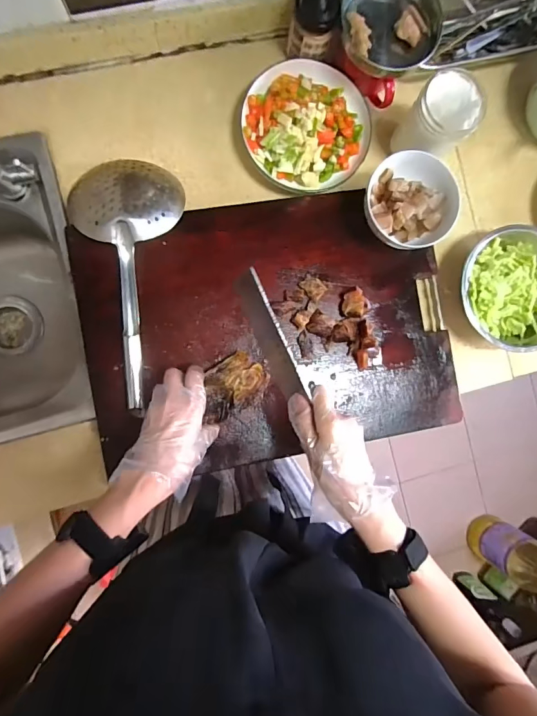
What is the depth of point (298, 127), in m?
0.534
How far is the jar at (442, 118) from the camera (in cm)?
53.6
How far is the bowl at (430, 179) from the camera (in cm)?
53.5
